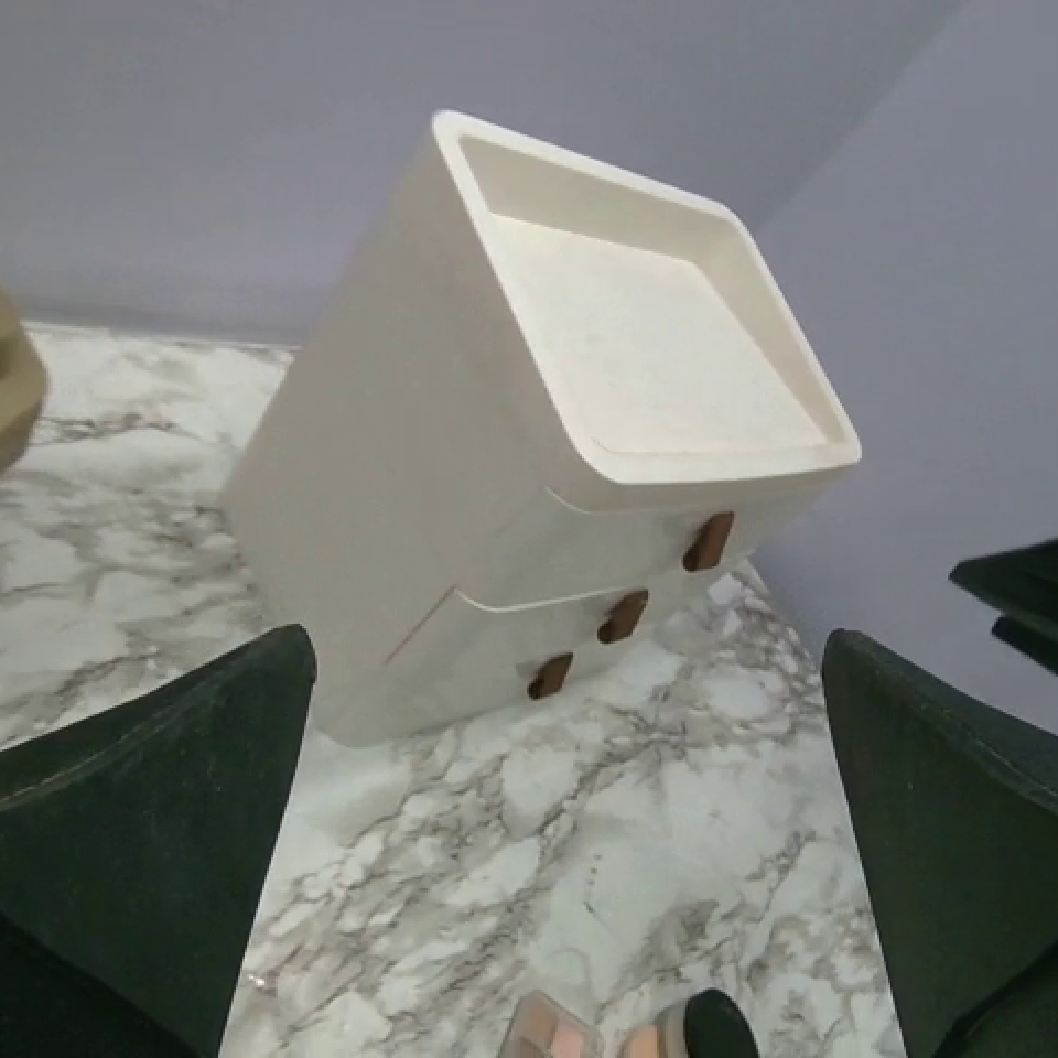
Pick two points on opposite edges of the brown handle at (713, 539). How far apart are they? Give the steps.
Actual size: about 3.8 cm
Edges: (694, 571), (731, 512)
Apparent size = sqrt((731 - 694)^2 + (571 - 512)^2) = 70 px
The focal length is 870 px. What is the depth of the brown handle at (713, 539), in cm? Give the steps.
Distance = focal length * actual size / apparent size = 870 * 3.8 / 70 = 47.2 cm
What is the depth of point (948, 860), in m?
0.097
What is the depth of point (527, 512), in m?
0.367
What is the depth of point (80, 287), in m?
0.533
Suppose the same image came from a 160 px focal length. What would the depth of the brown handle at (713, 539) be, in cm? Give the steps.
Distance = focal length * actual size / apparent size = 160 * 3.8 / 70 = 8.7 cm
